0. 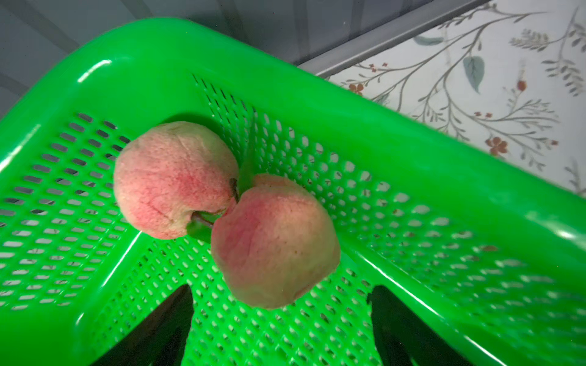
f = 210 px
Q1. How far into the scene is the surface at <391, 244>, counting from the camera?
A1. 0.111 m

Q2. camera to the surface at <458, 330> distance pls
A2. 0.115 m

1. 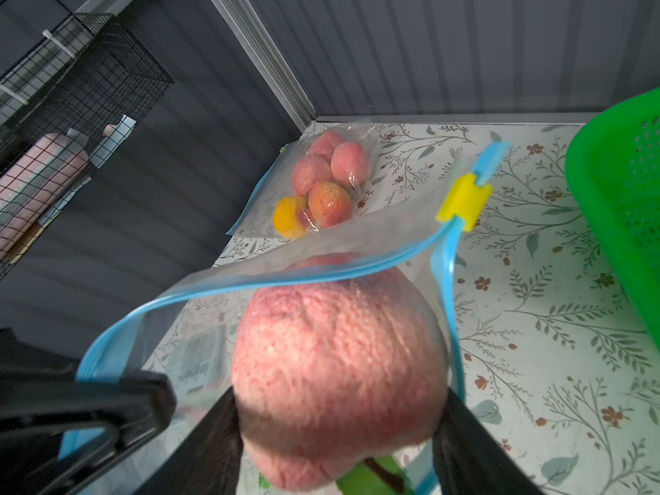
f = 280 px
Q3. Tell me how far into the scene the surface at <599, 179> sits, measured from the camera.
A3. 0.237 m

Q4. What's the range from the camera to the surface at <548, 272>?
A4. 0.286 m

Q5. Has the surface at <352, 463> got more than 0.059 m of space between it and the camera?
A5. yes

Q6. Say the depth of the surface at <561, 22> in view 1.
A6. 0.296 m

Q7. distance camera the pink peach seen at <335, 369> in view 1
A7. 0.077 m

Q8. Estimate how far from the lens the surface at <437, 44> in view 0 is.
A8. 0.178 m

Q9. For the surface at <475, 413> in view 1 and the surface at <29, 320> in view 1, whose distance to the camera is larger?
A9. the surface at <29, 320> in view 1

